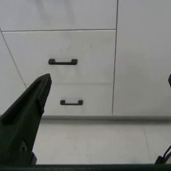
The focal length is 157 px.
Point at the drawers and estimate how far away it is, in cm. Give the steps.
Pixel: (63, 56)
Edge pixels: (14, 58), (114, 57)
Size in the image = sqrt((114 - 14)**2 + (58 - 57)**2) = 100 px
Real size ~ 36.3 cm
Depth = focal length * real size / size in the image = 157 * 36.3 / 100 = 57.0 cm
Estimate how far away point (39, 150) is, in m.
0.746
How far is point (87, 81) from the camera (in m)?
0.628
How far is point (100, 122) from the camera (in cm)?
84.6
